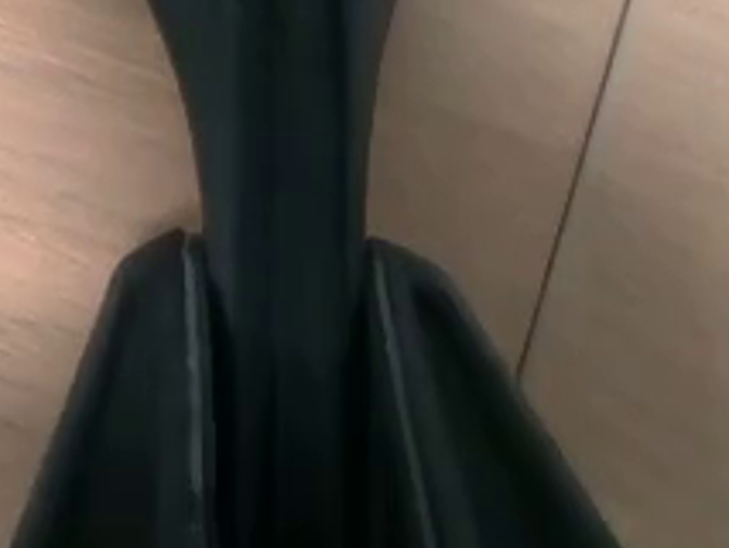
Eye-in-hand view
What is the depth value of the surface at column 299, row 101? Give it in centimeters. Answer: Approximately 12.0 centimeters.
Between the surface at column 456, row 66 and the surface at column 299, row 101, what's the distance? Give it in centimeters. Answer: It's about 4.5 centimeters.
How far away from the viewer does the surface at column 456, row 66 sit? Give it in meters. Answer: Roughly 0.160 meters from the viewpoint.
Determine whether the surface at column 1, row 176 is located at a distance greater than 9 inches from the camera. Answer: No.
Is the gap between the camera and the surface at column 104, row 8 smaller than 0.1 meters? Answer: No.
